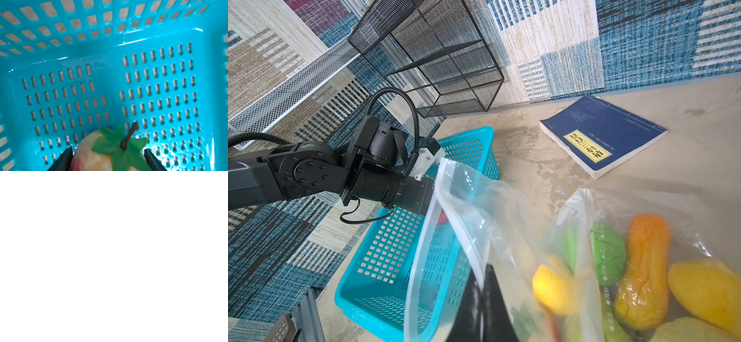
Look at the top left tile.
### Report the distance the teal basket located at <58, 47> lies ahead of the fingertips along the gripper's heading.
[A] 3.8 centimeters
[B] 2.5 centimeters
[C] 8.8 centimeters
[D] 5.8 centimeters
A

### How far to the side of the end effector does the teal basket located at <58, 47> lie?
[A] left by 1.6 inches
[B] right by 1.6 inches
A

